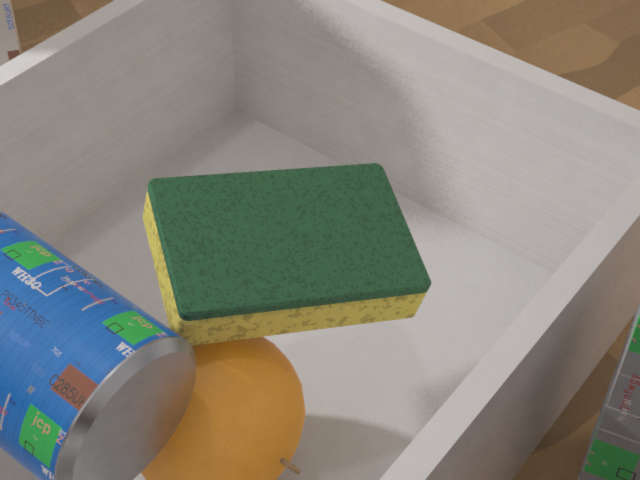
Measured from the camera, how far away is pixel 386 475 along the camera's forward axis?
0.364 metres

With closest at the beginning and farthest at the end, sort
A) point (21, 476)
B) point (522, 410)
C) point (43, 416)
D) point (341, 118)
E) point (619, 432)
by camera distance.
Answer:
point (43, 416) < point (619, 432) < point (522, 410) < point (21, 476) < point (341, 118)

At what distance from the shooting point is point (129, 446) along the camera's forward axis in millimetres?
400

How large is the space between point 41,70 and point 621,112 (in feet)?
0.955

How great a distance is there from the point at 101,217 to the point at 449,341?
218 millimetres

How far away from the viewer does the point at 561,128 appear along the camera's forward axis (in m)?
0.536

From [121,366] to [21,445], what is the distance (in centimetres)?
4.8

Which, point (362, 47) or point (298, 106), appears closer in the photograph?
point (362, 47)

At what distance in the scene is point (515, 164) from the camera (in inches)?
22.40

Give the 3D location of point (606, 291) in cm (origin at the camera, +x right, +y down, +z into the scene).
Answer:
(13.1, 2.4, 48.1)

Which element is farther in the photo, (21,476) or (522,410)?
(21,476)

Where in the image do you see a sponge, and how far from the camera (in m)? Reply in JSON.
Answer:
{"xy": [281, 251], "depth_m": 0.456}

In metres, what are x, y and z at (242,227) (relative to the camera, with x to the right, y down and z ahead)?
(-0.034, -0.005, 0.459)

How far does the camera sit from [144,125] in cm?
62.5

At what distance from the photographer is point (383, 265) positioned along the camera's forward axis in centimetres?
46.4

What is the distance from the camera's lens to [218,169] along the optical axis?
653 mm

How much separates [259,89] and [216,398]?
0.938 feet

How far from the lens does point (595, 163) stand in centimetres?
53.5
